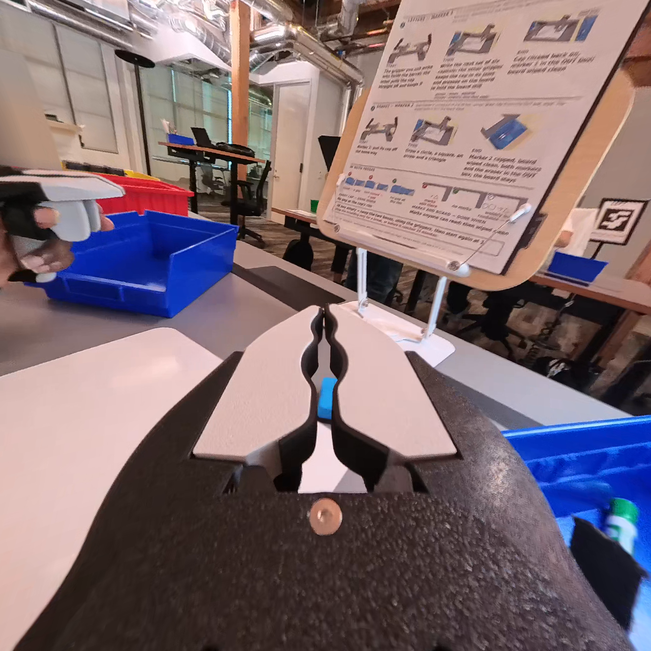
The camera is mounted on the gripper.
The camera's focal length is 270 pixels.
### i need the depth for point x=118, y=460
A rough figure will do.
The camera is 22 cm from point x=118, y=460.

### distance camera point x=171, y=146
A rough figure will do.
I'd estimate 329 cm.

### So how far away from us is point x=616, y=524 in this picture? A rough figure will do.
About 22 cm from the camera.

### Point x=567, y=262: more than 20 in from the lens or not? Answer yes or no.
Yes.

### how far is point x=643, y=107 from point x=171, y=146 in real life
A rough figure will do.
Best guess: 659 cm.

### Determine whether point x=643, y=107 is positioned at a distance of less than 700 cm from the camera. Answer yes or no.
Yes.

